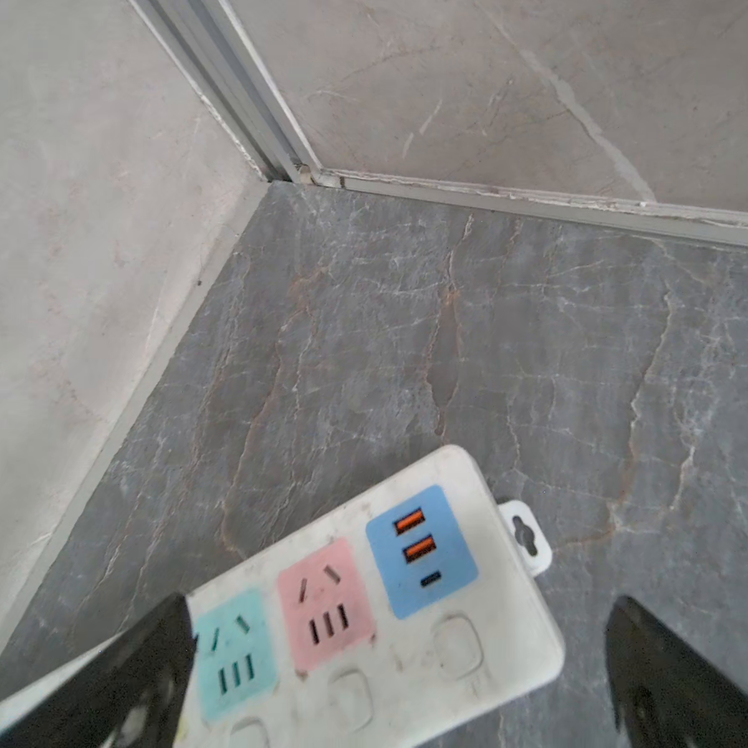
To line the gripper up with the white power strip located at (x=379, y=629) in its own frame, it must move 5.8 cm down.
From the hand's current position, the white power strip located at (x=379, y=629) is to the left.
Along the tool axis, the white power strip located at (x=379, y=629) sits beyond the tool tip by 3.5 cm.
